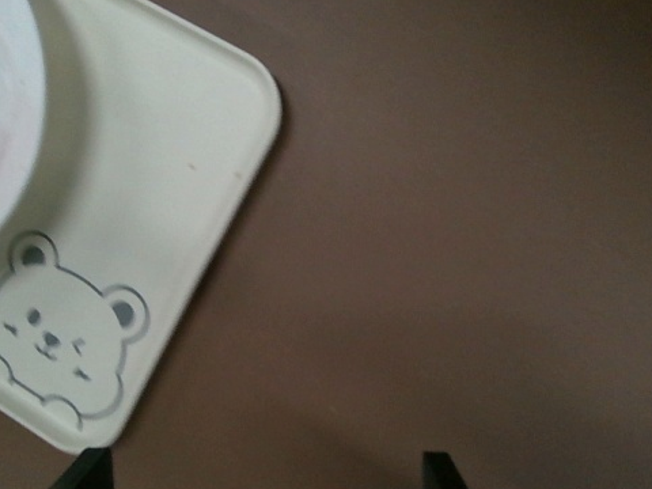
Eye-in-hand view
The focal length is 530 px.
depth at pixel (275, 245) (inches): 11.9
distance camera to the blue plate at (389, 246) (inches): no blue plate in view
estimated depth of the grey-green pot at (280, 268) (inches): not visible
